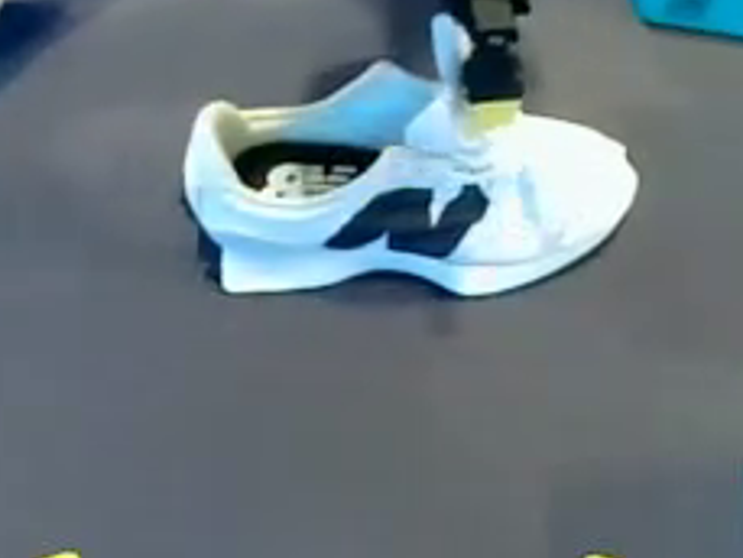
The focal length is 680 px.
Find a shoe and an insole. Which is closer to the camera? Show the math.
Shoe: pixel (371, 180), depth: about 36.6 cm
Insole: pixel (293, 170), depth: about 42.6 cm
Compare the depths: 36.6 < 42.6
Closer: shoe
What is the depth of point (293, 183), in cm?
42.8
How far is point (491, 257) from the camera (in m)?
0.418
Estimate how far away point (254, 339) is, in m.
0.434
